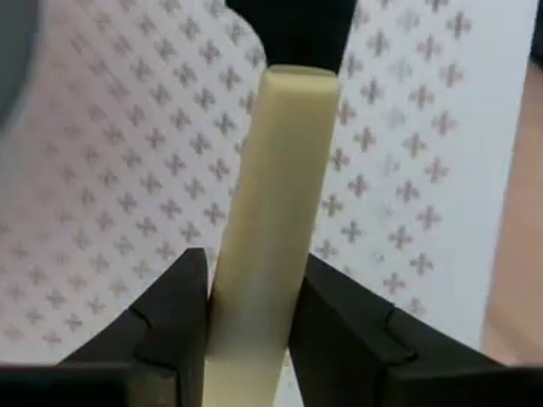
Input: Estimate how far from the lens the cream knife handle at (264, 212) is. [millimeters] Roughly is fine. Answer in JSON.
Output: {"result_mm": 84}
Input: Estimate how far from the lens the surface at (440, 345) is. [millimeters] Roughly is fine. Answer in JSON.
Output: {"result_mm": 67}
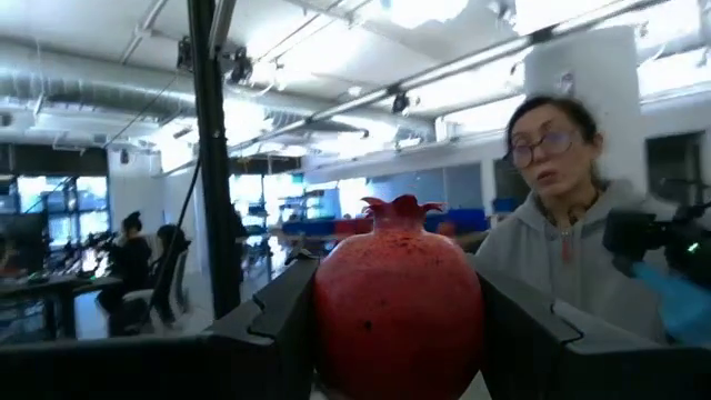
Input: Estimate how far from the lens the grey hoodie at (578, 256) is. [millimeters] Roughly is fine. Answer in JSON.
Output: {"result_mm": 627}
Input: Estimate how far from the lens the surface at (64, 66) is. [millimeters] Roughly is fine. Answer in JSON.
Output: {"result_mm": 3626}
